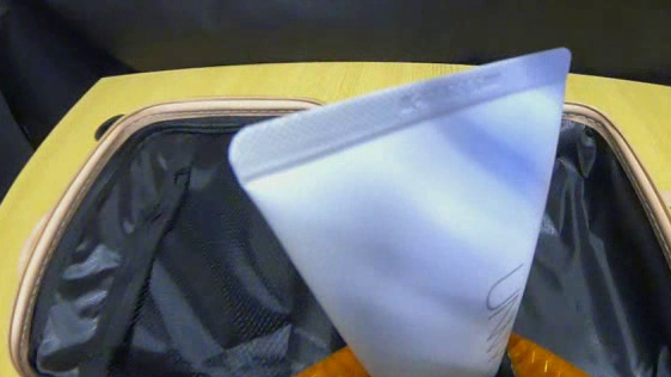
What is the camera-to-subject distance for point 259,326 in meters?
0.215

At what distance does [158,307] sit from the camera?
0.228 metres

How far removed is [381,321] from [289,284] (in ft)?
0.559

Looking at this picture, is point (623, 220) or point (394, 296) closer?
point (394, 296)

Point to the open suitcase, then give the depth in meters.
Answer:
(162, 279), 0.242 meters

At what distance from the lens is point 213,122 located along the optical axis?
12.82 inches

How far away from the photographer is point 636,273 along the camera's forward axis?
0.585 feet

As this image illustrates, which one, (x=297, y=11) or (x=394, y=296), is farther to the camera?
(x=297, y=11)

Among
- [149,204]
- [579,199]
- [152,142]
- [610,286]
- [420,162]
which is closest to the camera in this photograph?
[420,162]

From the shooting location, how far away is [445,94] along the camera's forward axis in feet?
0.162

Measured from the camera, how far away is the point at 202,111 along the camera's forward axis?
0.324 metres

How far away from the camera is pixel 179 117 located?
329 millimetres

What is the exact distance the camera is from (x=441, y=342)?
0.077m

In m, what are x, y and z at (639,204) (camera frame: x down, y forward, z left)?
(0.015, 0.195, -0.202)

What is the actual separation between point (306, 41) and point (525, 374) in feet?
1.452

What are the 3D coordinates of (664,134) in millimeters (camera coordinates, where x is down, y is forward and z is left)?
(-72, 312, -376)

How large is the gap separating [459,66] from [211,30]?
12.68 inches

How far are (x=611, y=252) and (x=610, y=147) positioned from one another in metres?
0.098

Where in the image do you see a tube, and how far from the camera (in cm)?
[413, 243], 6.0 cm
